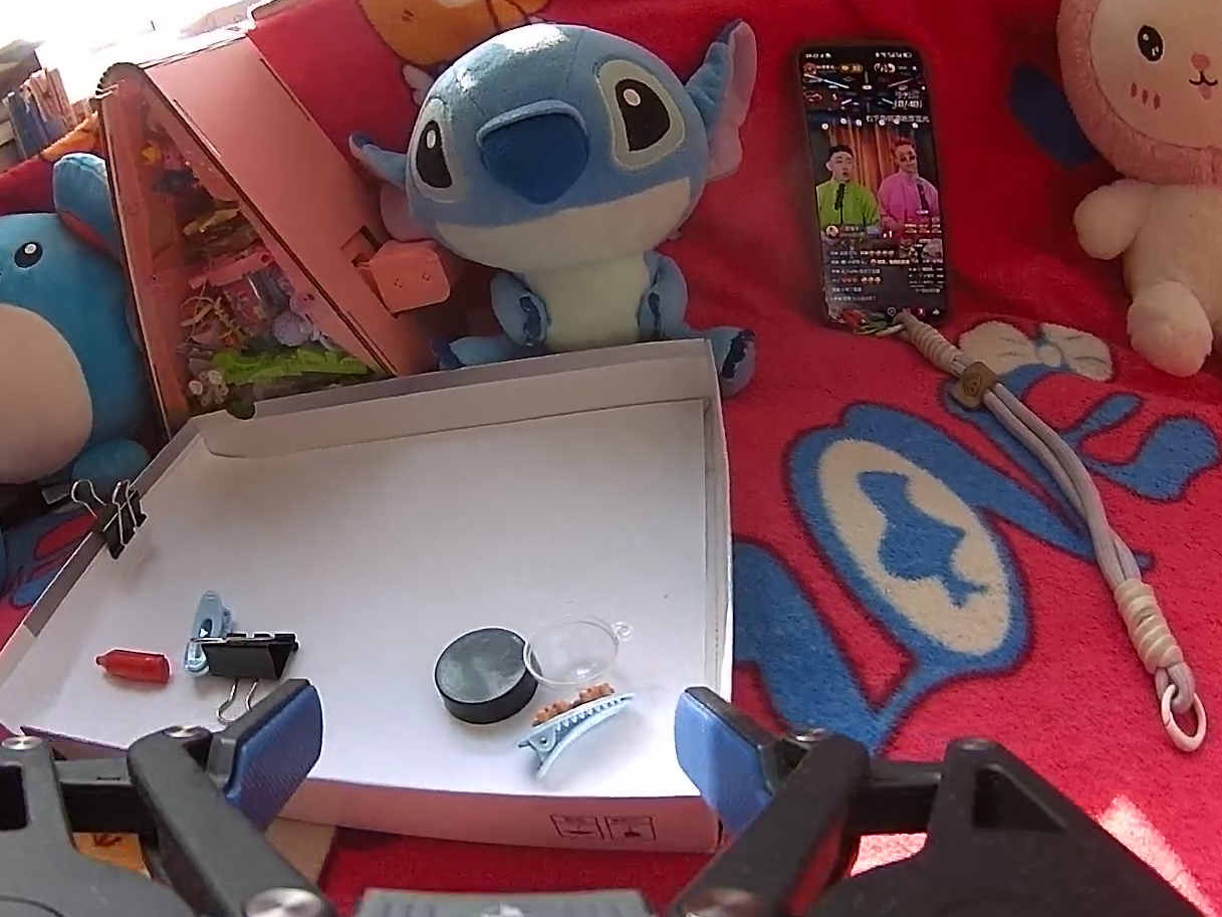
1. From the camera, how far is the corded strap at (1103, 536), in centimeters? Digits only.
20.1
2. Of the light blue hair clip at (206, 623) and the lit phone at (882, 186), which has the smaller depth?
light blue hair clip
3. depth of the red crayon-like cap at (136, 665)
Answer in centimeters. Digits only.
28.6
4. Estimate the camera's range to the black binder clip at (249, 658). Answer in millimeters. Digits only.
269
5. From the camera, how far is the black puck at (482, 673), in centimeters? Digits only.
24.0
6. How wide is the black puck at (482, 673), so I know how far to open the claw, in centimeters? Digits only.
3.0
